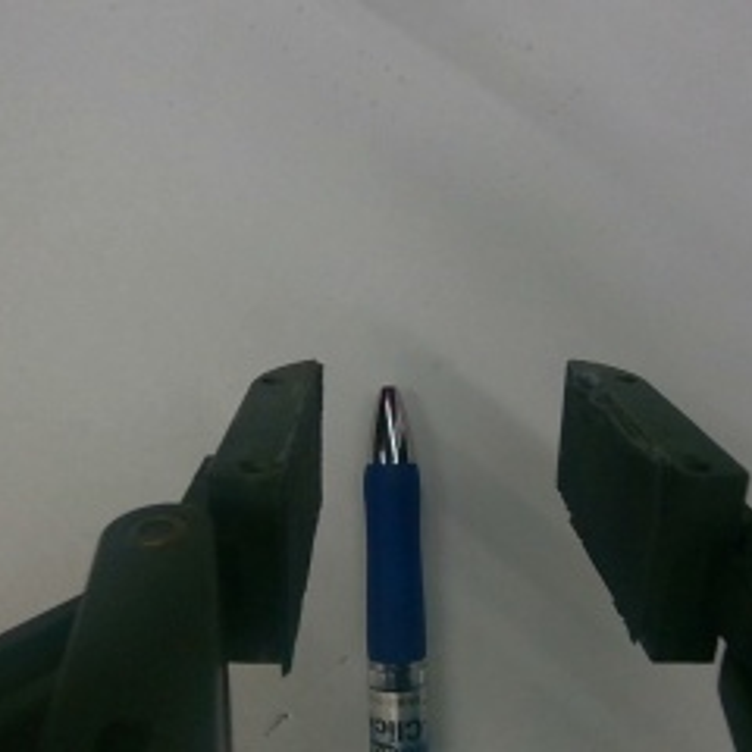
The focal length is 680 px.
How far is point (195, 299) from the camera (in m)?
0.15
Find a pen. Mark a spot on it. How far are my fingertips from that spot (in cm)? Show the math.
Where the fingertips would meet: at (435, 414), depth ≈ 11.2 cm
Pen: at (399, 650), depth ≈ 13.3 cm
Ahead = object depth − fingertip depth = 13.3 − 11.2 = 2.1 cm
Right of the fingertips ≈ -0.5 cm
Down from the fingertips ≈ 4.7 cm
Distance = √(ahead² + right² + down²) = √(2.1² + (-0.5)² + 4.7²) = 5.2 cm
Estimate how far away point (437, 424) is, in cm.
14.6
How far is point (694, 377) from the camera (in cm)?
14.3
